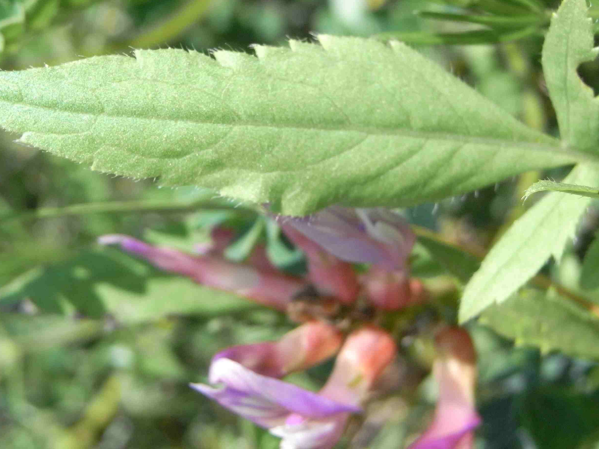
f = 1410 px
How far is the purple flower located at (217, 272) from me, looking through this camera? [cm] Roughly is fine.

15

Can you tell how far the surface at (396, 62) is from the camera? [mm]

125

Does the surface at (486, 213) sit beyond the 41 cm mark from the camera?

no

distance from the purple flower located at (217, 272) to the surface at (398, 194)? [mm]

35

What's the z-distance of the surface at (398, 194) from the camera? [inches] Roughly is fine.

5

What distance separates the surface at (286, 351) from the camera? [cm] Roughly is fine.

14

